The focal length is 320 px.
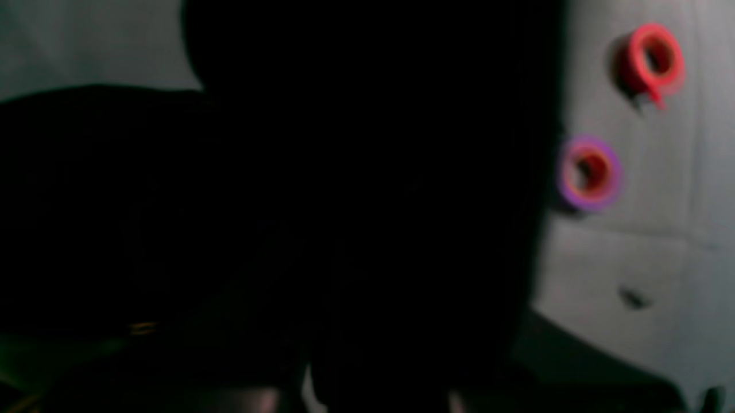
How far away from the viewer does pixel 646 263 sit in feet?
0.83

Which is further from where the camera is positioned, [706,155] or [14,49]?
[706,155]

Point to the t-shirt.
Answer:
[344,201]

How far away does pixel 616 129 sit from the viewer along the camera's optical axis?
0.25 meters

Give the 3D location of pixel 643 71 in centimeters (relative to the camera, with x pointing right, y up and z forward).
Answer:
(21.2, 10.4, 23.9)

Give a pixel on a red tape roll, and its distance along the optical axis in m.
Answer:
[654, 57], 0.250 m

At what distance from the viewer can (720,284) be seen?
261 mm

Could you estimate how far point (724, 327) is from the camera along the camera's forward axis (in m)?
0.26

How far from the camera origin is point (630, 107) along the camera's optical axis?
25.3 cm

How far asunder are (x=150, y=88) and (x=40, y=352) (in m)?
0.17

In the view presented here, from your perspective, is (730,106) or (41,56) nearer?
(41,56)

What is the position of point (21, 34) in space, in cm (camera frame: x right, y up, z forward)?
(-21.9, 10.9, 19.3)

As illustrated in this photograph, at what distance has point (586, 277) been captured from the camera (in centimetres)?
24.5

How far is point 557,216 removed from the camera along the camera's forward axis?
0.24 meters

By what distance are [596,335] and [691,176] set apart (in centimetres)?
15.7

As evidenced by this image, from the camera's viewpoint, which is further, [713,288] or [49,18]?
[713,288]

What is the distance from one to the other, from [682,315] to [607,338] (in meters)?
0.07

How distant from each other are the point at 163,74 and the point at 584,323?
34.8cm

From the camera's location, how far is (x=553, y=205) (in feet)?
0.79
